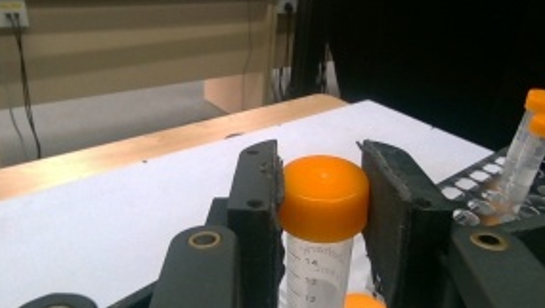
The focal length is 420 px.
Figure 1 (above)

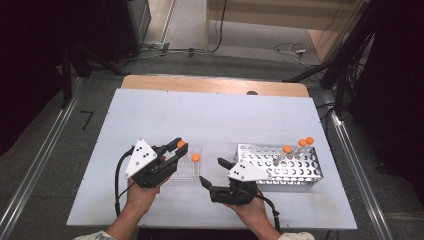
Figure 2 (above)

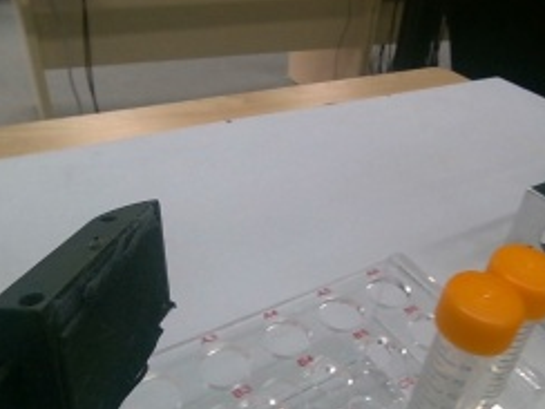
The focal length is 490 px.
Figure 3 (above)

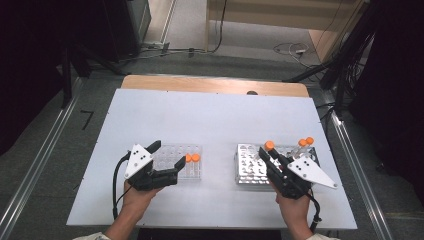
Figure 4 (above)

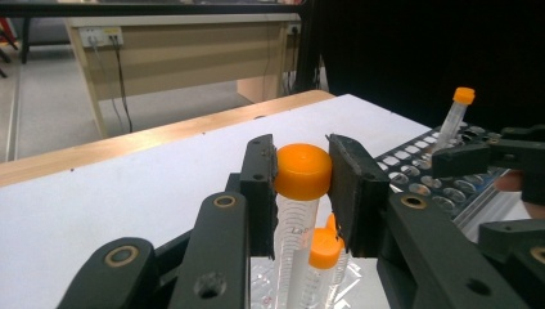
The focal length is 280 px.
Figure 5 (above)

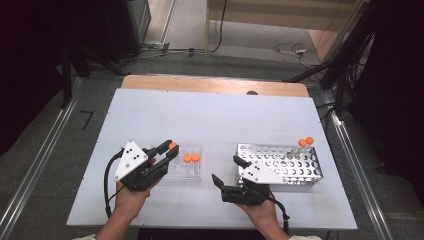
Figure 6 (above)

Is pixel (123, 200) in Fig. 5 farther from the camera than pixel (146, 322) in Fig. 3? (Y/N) Y
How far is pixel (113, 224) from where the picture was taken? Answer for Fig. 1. 14.5 inches
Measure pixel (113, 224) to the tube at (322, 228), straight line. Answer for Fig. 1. 12.5 inches
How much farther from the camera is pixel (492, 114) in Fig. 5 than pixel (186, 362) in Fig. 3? 31.1 inches
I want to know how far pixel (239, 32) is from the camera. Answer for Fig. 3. 65.7 inches
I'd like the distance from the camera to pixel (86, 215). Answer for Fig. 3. 13.4 inches
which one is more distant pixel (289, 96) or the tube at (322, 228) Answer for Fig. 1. Pixel (289, 96)
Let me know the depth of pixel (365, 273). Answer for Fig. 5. 10.8 inches
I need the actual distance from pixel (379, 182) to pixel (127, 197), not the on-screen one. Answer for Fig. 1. 13.9 inches
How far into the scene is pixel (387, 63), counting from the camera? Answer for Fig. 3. 73.6 inches
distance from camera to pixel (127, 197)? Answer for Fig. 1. 15.9 inches
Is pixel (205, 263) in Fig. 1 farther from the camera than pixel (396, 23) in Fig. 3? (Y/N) N
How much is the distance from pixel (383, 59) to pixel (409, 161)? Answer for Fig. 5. 43.4 inches
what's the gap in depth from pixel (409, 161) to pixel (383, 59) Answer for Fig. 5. 37.3 inches
